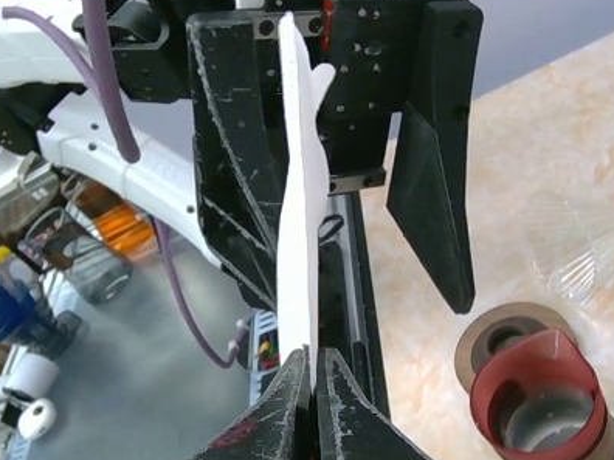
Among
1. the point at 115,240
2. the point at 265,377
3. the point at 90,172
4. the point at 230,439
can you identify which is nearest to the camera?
the point at 230,439

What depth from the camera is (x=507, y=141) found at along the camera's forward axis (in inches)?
26.77

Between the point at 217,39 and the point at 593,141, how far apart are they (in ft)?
1.681

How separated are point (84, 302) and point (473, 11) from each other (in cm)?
82.6

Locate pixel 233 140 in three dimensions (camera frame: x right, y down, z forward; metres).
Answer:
(-0.026, -0.032, 0.222)

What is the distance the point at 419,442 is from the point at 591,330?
0.549ft

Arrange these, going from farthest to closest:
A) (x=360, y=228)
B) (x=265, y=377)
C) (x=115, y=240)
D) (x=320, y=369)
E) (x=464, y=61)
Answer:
(x=115, y=240)
(x=360, y=228)
(x=265, y=377)
(x=464, y=61)
(x=320, y=369)

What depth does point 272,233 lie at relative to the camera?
0.224 metres

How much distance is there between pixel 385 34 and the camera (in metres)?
0.245

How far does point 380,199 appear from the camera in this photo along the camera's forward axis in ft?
2.404

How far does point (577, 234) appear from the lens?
0.545 metres

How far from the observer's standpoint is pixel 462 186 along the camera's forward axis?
0.248m

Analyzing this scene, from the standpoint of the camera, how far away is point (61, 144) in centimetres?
53.7

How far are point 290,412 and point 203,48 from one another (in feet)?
0.495

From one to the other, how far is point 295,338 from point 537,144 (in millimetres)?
578

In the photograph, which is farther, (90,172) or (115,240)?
(115,240)

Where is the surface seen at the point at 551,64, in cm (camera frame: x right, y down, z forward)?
(29.3, -19.8, 73.1)

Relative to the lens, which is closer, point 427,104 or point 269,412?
point 269,412

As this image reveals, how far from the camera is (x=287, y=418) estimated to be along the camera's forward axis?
96 millimetres

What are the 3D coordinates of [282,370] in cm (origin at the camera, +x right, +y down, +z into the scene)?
(-0.5, 2.9, 12.4)

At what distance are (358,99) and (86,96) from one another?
368 mm

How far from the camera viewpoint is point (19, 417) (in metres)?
0.786

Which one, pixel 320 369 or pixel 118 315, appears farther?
pixel 118 315
